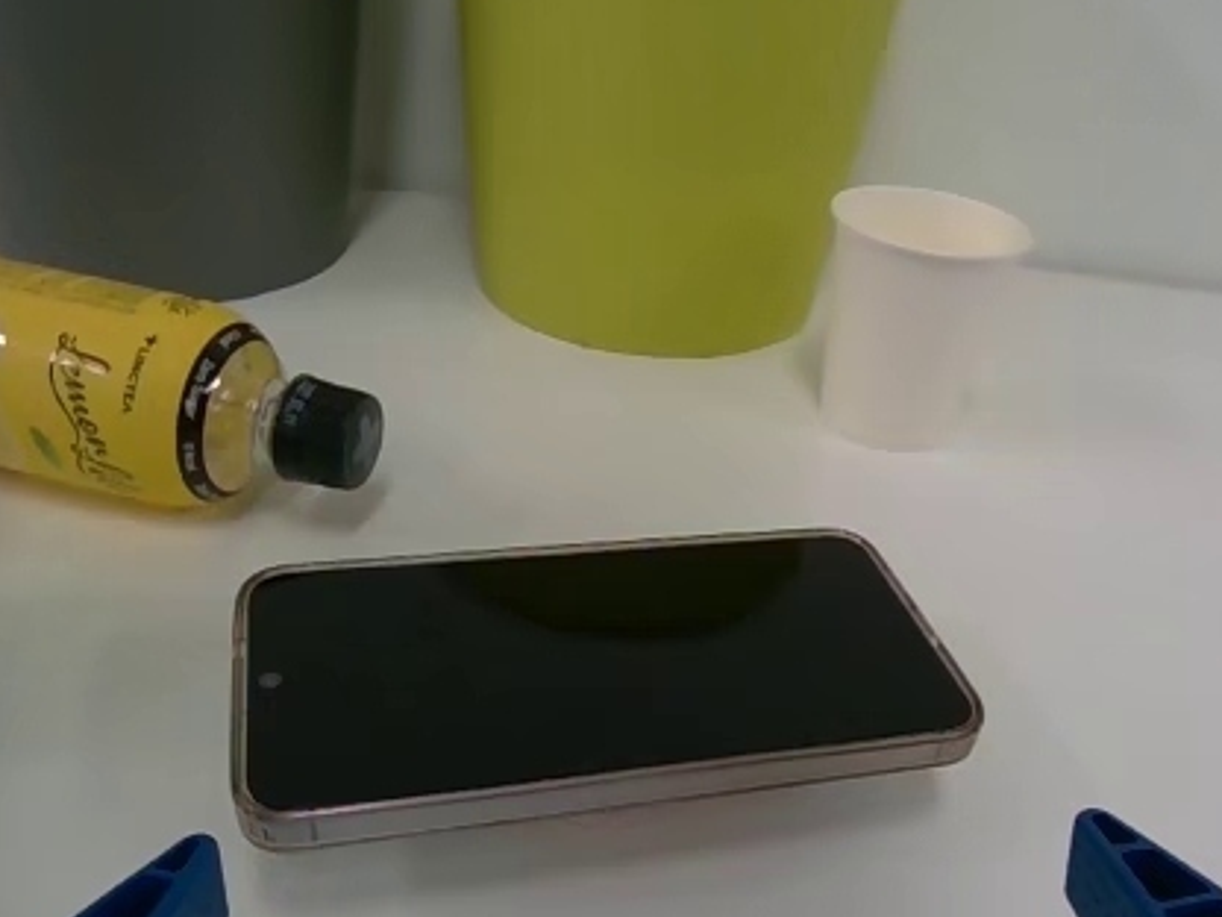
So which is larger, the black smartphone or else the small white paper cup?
The black smartphone.
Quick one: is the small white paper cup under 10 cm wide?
Yes.
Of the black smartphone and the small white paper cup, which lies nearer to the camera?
The black smartphone.
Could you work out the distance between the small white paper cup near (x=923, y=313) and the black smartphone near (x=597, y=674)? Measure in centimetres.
20.7 cm.
